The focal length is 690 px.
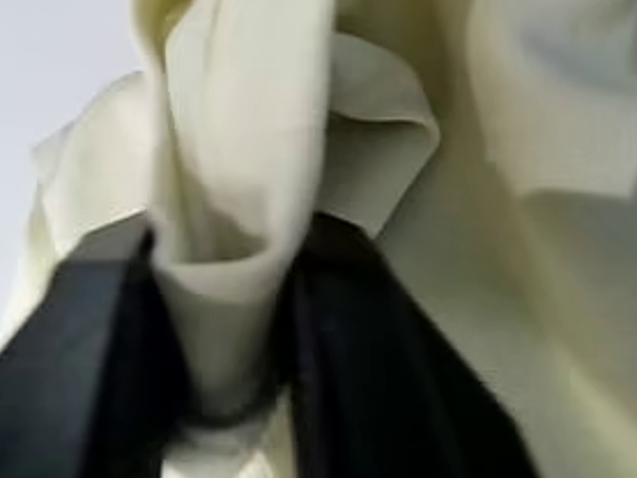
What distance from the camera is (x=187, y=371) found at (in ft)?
0.24

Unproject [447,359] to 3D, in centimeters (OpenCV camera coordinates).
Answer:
(1.2, 1.1, 6.5)

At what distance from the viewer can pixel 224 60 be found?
78 millimetres

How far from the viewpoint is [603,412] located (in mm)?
92

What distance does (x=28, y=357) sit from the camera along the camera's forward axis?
0.06 metres

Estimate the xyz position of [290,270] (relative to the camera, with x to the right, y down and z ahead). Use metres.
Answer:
(-0.003, 0.003, 0.073)

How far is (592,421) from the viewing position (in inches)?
3.64

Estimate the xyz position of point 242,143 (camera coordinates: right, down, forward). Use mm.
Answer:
(-9, -11, 78)

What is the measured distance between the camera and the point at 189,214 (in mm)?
79

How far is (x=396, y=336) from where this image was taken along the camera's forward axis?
0.07 m

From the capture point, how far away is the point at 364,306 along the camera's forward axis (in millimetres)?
66

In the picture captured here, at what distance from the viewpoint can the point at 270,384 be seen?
3.08 inches
